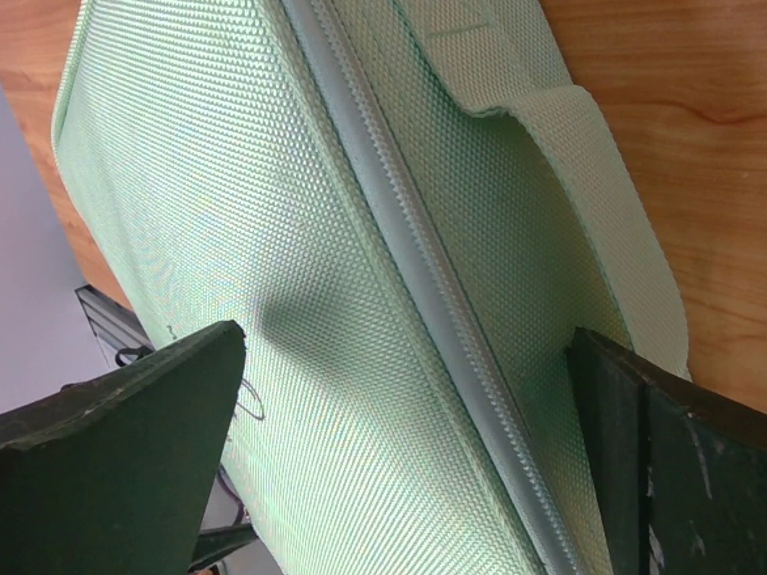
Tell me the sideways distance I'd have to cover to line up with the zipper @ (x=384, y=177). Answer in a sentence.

Compared with the fingertips, the zipper sits off to the side by 0.3cm left.

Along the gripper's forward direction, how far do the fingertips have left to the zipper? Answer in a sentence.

The gripper's remaining advance to be level with the zipper is 0.8cm.

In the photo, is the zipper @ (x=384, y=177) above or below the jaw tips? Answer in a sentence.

In the photo, the zipper @ (x=384, y=177) is above the jaw tips.

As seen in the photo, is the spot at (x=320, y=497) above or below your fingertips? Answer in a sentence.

In the photo, the spot at (x=320, y=497) is below the fingertips.

